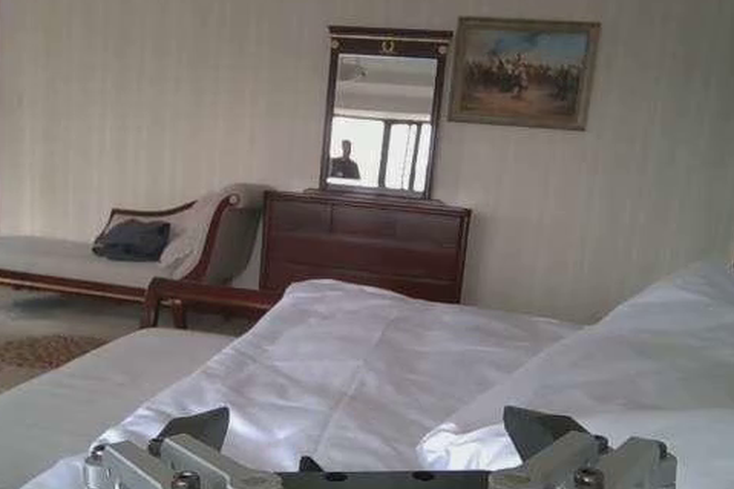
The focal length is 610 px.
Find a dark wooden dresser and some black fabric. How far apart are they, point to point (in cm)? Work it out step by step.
Dark wooden dresser: pixel (402, 246), depth ≈ 334.6 cm
Black fabric: pixel (129, 241), depth ≈ 351.4 cm
Gap across the image ≈ 157.0 cm
Depth gap = 351.4 − 334.6 = 16.8 cm
Straight-line distance = √(gap across the image² + depth gap²) = √(157.0² + 16.8²) = 157.9 cm
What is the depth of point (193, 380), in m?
0.979
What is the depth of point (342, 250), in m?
3.403
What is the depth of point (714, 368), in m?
0.853
